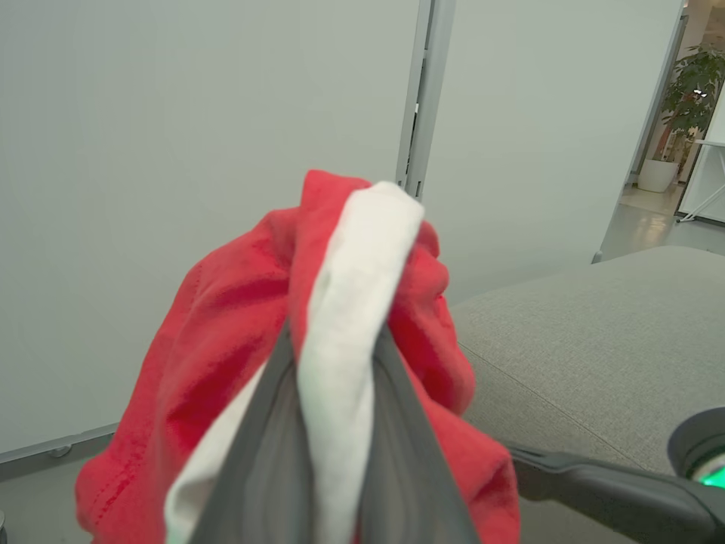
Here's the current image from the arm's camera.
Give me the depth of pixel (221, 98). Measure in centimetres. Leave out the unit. 51.5
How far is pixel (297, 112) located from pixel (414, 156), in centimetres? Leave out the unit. 28.9
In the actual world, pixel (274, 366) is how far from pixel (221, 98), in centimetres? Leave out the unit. 55.5
